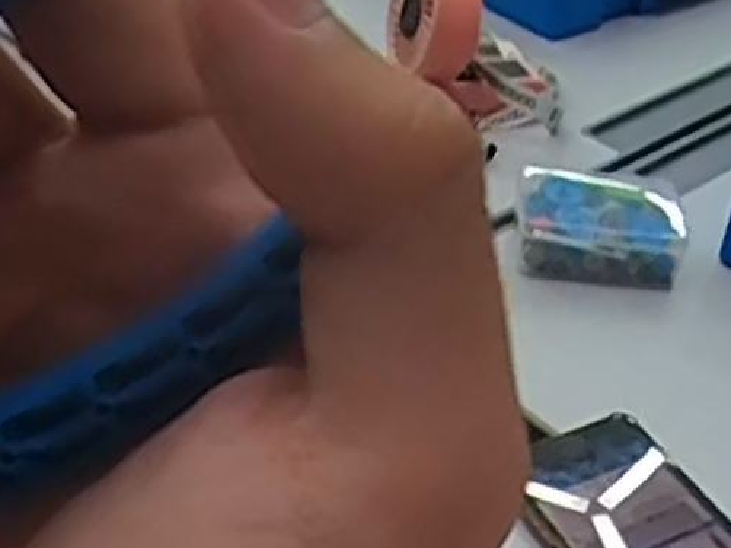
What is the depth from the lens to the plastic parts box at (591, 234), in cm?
68.3
